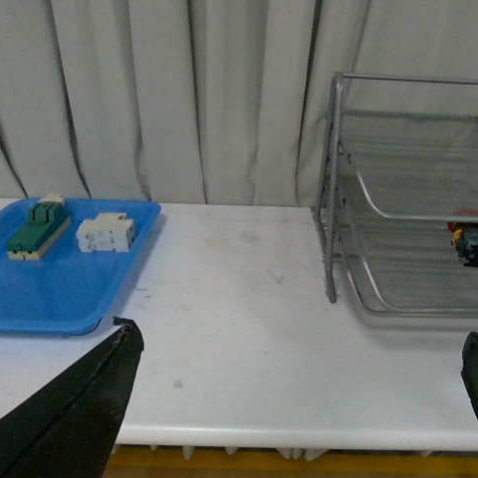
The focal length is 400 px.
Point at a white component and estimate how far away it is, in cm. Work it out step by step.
Location: (105, 232)
Edge pixels: (77, 232), (134, 232)
Span in pixels = 134 - 77 = 57 px
Actual span: about 8.7 cm
Depth = focal length * actual span / span in pixels = 400 * 8.7 / 57 = 61.1 cm
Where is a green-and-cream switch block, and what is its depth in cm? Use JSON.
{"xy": [38, 226], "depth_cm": 64.0}
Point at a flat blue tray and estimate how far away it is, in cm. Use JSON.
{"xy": [1, 290], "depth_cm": 53.6}
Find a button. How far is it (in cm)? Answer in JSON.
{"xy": [473, 243], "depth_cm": 51.8}
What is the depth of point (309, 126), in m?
0.66
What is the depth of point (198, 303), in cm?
51.9
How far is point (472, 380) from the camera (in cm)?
9.5
